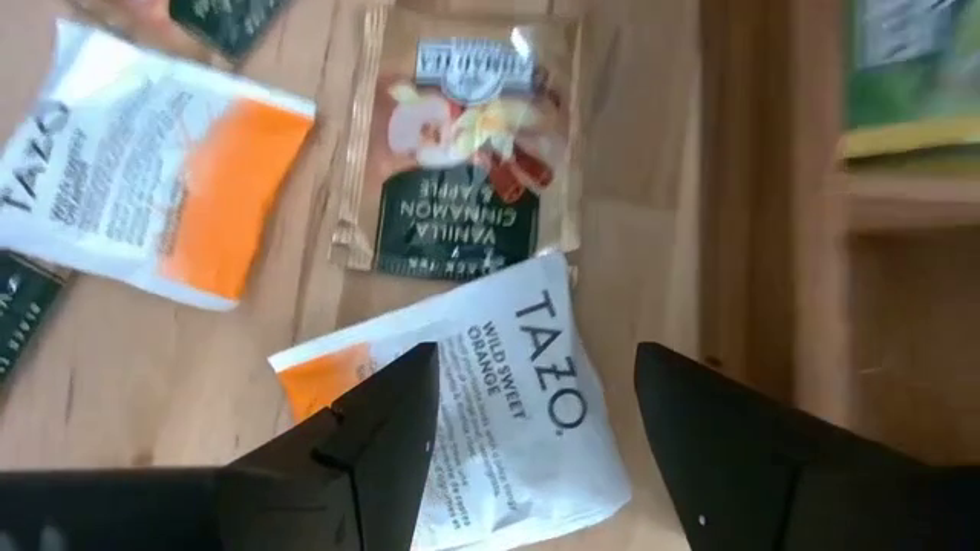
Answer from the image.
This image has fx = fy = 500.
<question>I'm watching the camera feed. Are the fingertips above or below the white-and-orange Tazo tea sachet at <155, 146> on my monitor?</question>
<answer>below</answer>
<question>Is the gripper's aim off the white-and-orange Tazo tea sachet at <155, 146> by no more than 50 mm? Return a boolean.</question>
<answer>false</answer>
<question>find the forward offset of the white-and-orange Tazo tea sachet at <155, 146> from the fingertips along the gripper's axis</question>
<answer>44 mm</answer>
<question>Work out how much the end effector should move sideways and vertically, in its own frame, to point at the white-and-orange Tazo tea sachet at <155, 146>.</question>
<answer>left: 106 mm, then up: 41 mm</answer>
